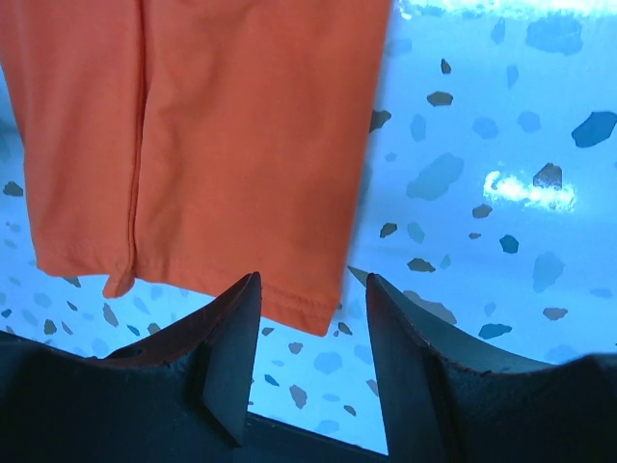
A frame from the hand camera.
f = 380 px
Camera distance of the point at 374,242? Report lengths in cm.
About 19.4 cm.
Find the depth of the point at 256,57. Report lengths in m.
Maybe 0.169 m.
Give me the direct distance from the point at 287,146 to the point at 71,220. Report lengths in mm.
Roughly 153 mm in a straight line.
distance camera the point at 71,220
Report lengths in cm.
23.5 cm.
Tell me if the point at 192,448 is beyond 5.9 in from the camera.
No.
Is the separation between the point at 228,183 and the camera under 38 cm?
Yes.
